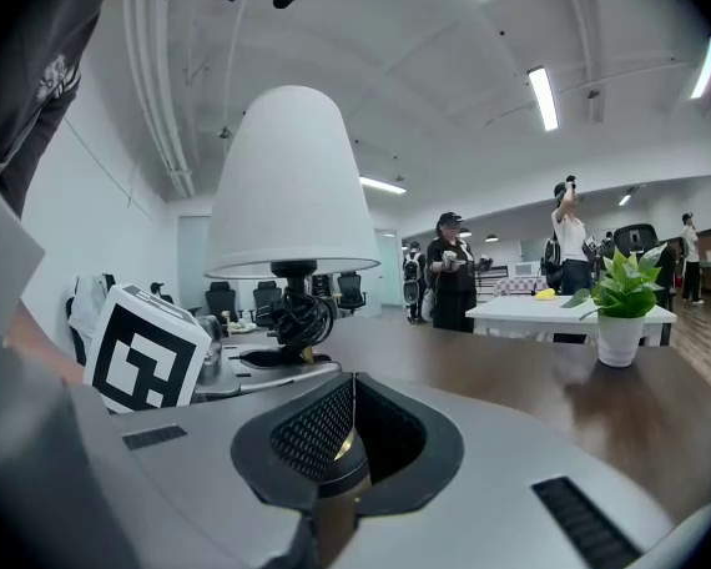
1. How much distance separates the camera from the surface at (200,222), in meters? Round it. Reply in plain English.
The distance from the camera to the surface at (200,222) is 2.71m.
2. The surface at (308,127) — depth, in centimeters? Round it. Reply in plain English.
The z-distance from the camera to the surface at (308,127) is 12cm.
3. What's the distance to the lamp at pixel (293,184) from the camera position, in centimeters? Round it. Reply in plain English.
Looking through the camera, the lamp at pixel (293,184) is about 11cm away.
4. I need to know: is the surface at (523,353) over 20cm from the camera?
yes
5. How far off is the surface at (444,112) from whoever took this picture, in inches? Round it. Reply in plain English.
The distance between the lens and the surface at (444,112) is 91in.
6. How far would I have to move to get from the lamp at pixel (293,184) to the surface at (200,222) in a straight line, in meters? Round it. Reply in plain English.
The 3D distance between the lamp at pixel (293,184) and the surface at (200,222) comes to 3.90m.
